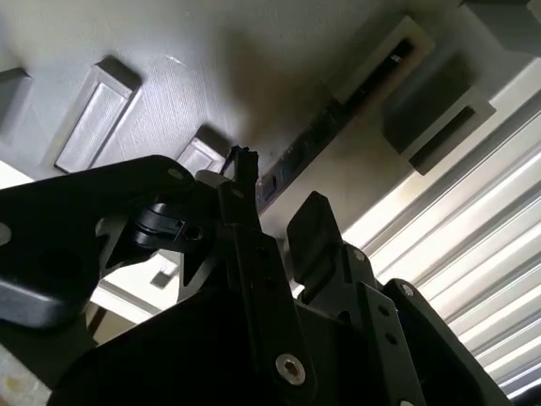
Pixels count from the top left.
Identify whichever of the spot at (528, 171) and the spot at (115, 342) lies farther from the camera. Reply in plain English.
Answer: Between the spot at (528, 171) and the spot at (115, 342), the one lying at greater depth is the spot at (528, 171).
Tell me the distance between the spot at (528, 171) and the spot at (357, 47). Reply in plain English.
Answer: The 3D distance between the spot at (528, 171) and the spot at (357, 47) comes to 110 mm.
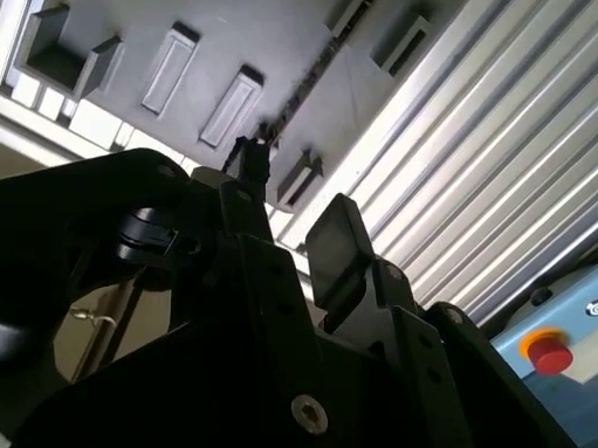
Identify whichever of the spot at (315, 391) and the spot at (83, 145) lies farther from the camera. Reply in plain English.
Answer: Between the spot at (315, 391) and the spot at (83, 145), the one lying at greater depth is the spot at (83, 145).
Tell me the distance between the spot at (11, 184) and the spot at (242, 204). Reply in plain English.
Answer: The 3D distance between the spot at (11, 184) and the spot at (242, 204) comes to 50 mm.
